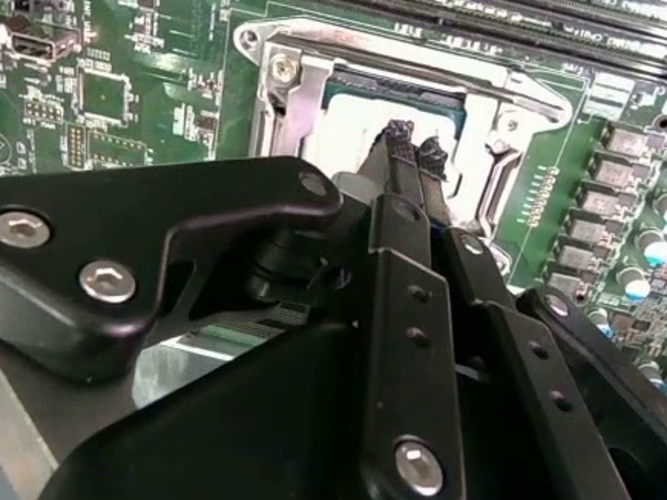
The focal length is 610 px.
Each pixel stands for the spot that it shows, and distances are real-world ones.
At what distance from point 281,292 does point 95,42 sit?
12.5cm

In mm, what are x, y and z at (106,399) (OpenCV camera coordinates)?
(-26, 17, 72)

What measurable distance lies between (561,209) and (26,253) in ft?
0.540

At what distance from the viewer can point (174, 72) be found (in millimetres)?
189

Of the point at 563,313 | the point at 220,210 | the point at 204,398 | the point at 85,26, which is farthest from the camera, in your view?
the point at 85,26

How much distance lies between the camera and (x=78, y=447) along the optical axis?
0.061 meters

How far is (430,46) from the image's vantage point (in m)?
0.171

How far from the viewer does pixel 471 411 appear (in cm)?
8.6

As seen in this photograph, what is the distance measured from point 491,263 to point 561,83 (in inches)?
3.11

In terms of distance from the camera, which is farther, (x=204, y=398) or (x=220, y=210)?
(x=220, y=210)

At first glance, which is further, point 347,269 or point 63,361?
point 347,269

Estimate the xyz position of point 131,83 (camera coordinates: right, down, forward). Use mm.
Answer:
(-64, -53, 193)

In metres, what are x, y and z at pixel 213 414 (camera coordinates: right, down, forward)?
(-0.013, 0.018, 0.068)

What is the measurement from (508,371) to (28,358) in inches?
2.45

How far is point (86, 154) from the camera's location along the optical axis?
209 millimetres

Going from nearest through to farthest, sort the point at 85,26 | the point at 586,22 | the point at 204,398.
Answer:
the point at 204,398 < the point at 586,22 < the point at 85,26

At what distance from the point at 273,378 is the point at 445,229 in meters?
0.062

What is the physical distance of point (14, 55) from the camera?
19.4 cm

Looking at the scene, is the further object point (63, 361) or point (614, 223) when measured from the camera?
point (614, 223)

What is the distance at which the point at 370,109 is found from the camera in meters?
0.177

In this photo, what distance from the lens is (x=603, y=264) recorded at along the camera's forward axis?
0.662 feet

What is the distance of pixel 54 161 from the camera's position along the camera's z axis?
21.3cm

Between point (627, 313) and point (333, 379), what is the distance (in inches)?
6.51
